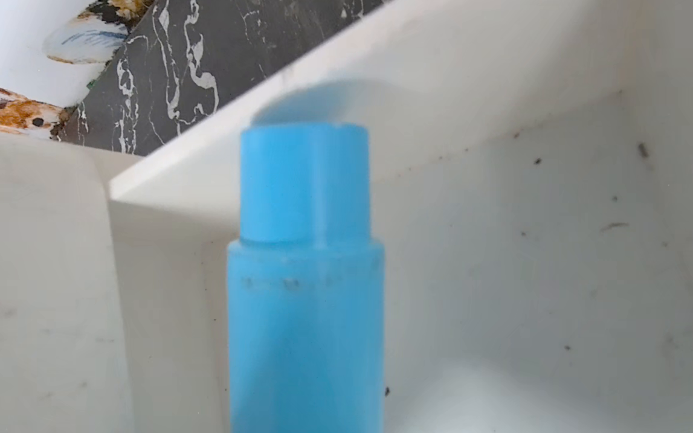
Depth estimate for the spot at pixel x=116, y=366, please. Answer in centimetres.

~9 cm

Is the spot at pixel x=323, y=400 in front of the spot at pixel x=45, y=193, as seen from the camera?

yes

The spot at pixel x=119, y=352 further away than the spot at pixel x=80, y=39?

no

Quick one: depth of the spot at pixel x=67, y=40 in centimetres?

~40 cm

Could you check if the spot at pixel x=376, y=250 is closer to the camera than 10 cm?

yes

